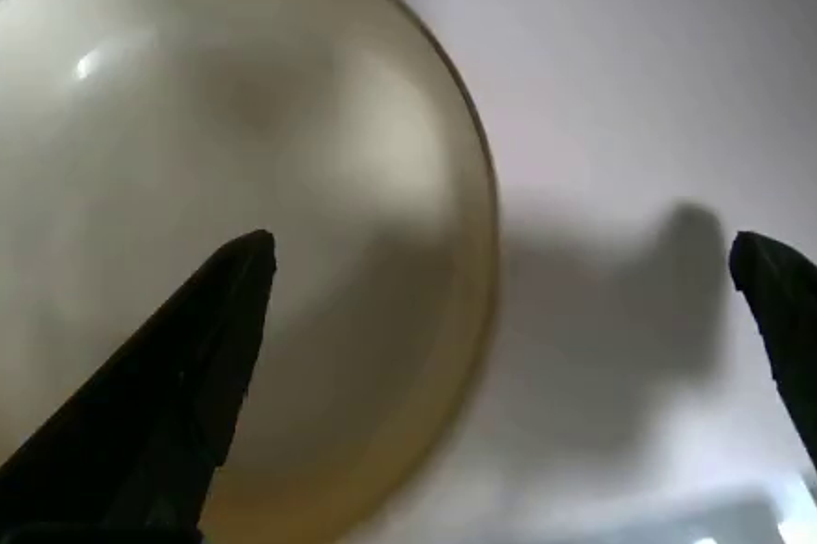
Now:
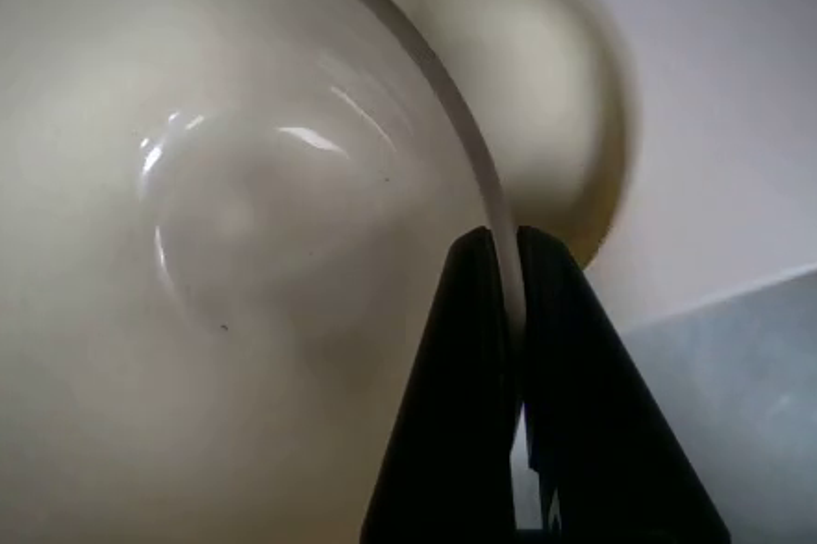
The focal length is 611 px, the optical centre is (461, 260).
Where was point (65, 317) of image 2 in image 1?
out of view
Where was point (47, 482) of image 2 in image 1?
out of view
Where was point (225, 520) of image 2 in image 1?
out of view
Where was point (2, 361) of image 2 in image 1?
out of view
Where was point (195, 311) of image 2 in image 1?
out of view
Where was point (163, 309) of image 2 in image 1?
out of view
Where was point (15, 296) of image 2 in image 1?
out of view
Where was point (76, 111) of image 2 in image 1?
out of view
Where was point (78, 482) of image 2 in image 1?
out of view
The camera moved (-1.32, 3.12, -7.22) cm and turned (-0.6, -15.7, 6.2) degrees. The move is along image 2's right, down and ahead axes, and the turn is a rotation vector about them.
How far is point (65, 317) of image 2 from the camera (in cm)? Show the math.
Match in image 1: out of view, so can't triangulate
Depth ~ 16.9 cm
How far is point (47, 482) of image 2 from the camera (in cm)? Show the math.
Match in image 1: out of view, so can't triangulate
Depth ~ 15.8 cm
